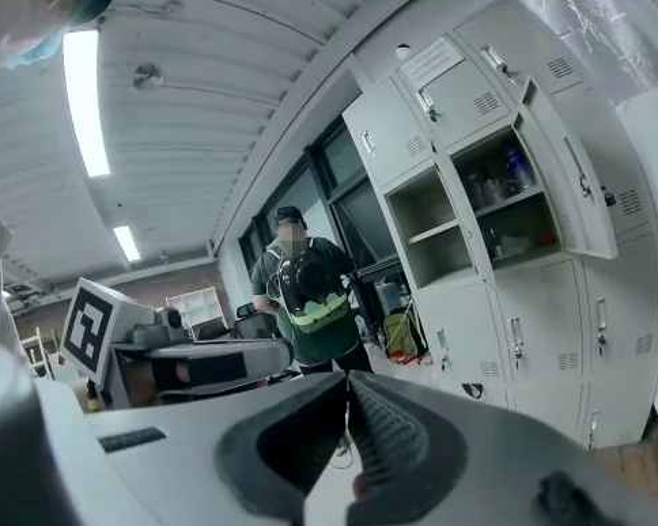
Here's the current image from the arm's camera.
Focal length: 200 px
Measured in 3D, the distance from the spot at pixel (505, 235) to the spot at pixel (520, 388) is 64 centimeters.
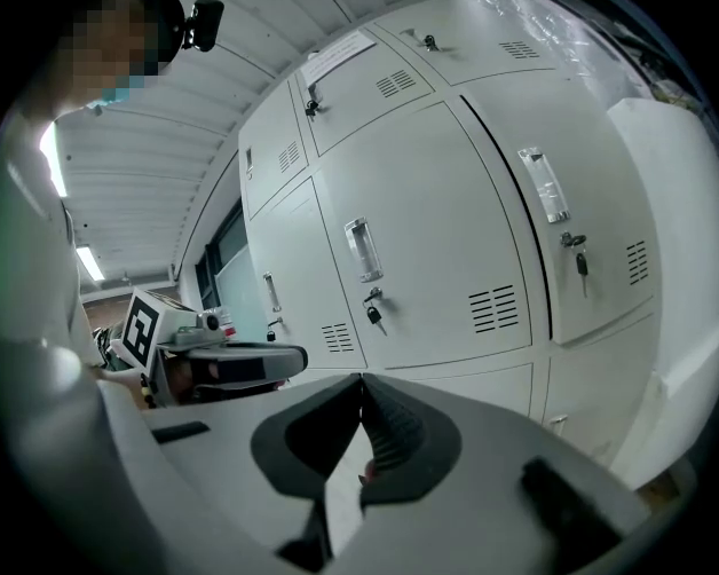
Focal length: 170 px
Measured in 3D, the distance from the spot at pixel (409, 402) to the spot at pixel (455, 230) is 24 centimeters.
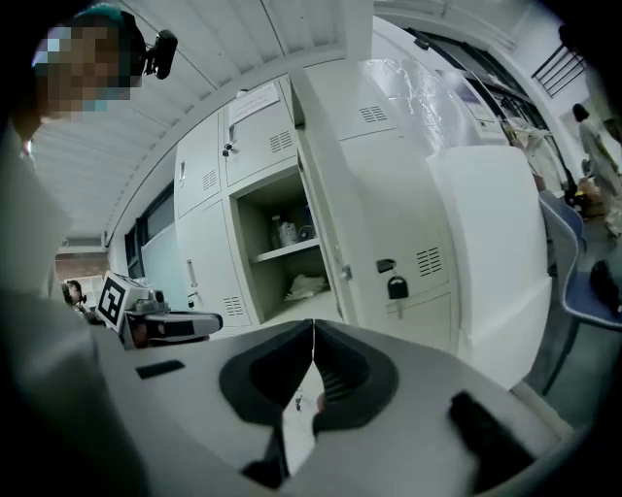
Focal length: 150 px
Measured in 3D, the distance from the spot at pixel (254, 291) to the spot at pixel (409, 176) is 55 centimeters.
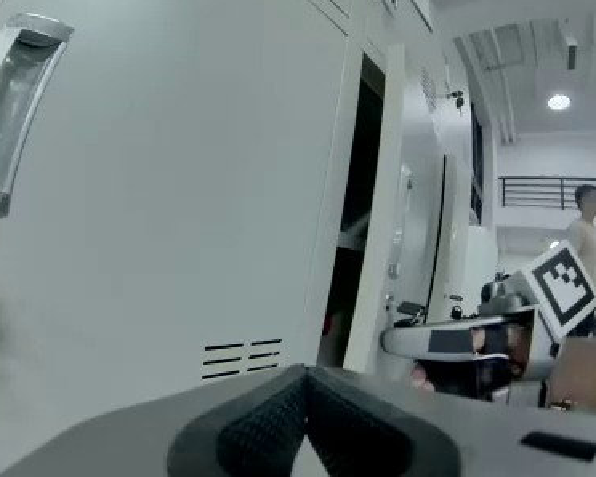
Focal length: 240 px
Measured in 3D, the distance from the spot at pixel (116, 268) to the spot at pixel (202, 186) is 7 centimeters.
